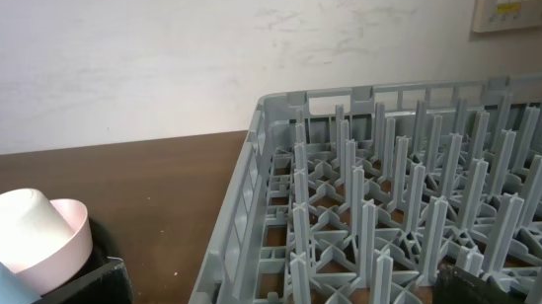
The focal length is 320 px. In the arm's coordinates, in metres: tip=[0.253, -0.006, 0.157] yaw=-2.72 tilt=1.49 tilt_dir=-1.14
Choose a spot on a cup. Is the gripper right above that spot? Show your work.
Cup: pixel (0, 295)
Going straight down, the gripper lands: below the picture
Error right in the picture ≈ -0.222 m
Error up in the picture ≈ 0.091 m
Picture right, in the arm's axes = (cos(yaw), sin(yaw)) = (cos(-2.72), sin(-2.72)) = (-0.912, -0.409)
Picture up, in the arm's axes = (-sin(yaw), cos(yaw)) = (0.409, -0.912)
Move = error right × picture right + error up × picture up = -0.222 × (-0.912, -0.409) + 0.091 × (0.409, -0.912) = (0.240, 0.008) m
New position = tip + move = (0.253, -0.006) + (0.240, 0.008) = (0.493, 0.002) m
Distance to move = √(0.240² + 0.008²) = 0.240 m
Lined up (within 0.02 m)? 0.240 ≥ 0.02, so no
